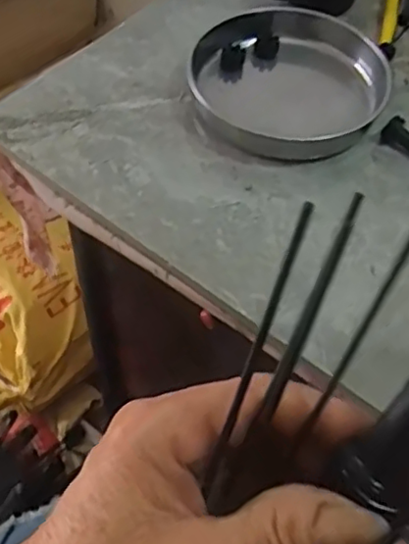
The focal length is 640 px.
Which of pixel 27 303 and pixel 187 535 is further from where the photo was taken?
pixel 27 303

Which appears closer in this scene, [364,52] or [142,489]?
[142,489]

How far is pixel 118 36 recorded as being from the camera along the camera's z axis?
0.510 metres

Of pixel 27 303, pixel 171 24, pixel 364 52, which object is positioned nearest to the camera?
pixel 364 52

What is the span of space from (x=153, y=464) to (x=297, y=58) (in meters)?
0.399

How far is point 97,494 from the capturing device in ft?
0.629

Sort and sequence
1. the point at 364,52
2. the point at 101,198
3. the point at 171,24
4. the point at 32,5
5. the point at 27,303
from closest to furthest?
the point at 101,198 → the point at 364,52 → the point at 171,24 → the point at 27,303 → the point at 32,5

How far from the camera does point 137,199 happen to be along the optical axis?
0.409 meters

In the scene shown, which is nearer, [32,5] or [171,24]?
[171,24]

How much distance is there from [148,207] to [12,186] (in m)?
0.161

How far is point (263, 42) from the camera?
50.1 cm

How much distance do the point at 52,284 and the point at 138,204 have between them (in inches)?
25.68

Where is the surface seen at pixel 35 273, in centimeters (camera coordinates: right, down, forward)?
(-27.3, 0.3, 101.8)

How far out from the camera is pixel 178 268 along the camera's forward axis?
0.384 metres

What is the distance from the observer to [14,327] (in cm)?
102.0

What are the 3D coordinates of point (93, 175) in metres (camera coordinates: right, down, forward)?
(-0.074, -0.065, 0.422)

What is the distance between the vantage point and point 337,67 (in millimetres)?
495

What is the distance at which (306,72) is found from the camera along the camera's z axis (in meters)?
0.505

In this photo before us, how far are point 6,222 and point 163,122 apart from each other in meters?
0.691

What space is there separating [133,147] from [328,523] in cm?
30.8

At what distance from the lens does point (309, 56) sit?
50.5cm

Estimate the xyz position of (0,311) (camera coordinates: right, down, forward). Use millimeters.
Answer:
(-326, 62, 1006)

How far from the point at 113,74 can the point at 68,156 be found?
0.092 m
